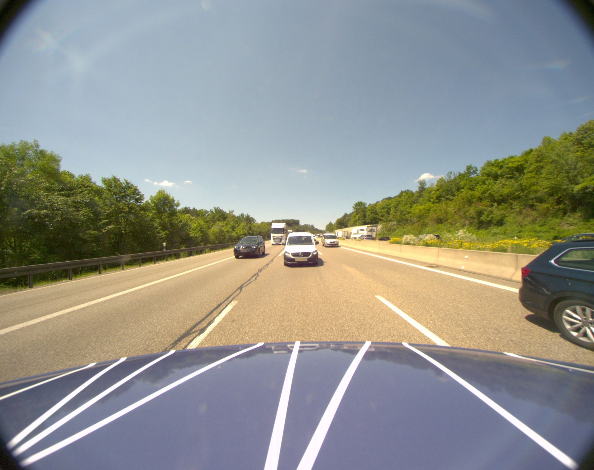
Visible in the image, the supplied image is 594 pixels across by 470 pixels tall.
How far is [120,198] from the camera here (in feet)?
66.9

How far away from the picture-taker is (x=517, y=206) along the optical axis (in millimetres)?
32904

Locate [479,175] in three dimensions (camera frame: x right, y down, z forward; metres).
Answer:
(41.01, -13.94, 47.10)

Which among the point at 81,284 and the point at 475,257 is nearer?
the point at 475,257

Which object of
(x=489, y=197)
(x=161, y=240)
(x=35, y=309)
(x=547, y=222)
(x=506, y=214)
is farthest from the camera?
(x=489, y=197)

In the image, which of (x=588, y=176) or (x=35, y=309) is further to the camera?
(x=588, y=176)

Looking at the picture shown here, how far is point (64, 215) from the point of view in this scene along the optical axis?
12326mm

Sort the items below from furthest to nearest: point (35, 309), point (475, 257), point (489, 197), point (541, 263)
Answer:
point (489, 197) → point (475, 257) → point (35, 309) → point (541, 263)

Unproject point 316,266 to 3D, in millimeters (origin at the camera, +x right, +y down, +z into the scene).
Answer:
(1006, 1574, 11421)

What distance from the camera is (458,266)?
8.39 meters

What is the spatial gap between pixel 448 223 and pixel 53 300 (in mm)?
61952

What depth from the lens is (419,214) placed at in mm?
61798

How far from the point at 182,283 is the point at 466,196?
182 feet

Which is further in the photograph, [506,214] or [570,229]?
[506,214]

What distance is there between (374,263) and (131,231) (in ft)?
82.4

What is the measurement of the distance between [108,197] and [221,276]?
17.6 metres

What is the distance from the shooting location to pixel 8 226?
39.6 feet

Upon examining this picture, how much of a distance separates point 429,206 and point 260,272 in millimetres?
62485

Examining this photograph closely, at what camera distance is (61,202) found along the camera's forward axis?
12.1 metres

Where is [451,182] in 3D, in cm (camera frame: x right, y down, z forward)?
(4325, -1534, 5870)

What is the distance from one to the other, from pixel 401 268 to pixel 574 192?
31.2 m

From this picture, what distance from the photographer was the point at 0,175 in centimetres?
1205

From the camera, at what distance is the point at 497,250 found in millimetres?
8011
